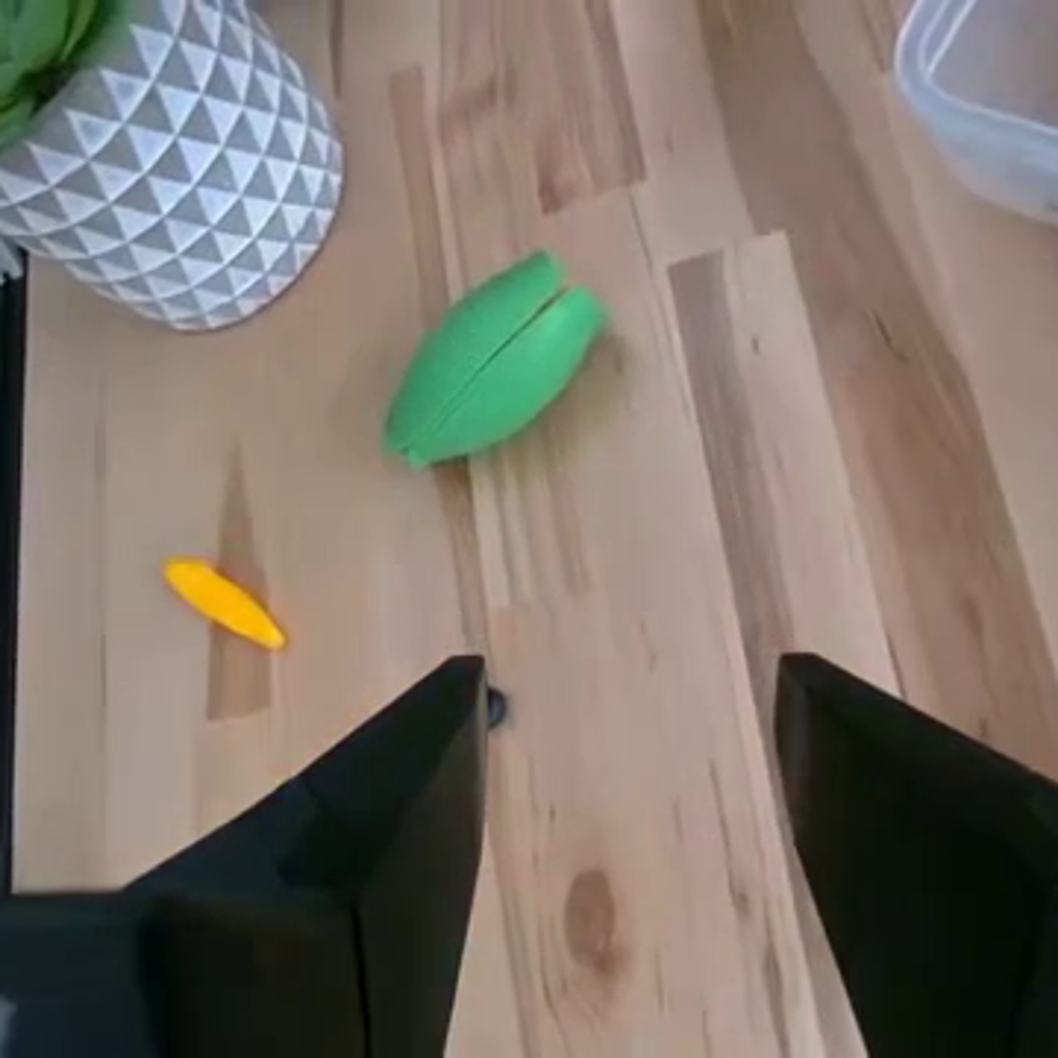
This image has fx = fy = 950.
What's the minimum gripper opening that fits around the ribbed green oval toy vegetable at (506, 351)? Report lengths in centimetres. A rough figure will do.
About 4 cm.
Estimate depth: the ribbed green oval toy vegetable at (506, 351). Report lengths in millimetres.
318 mm.
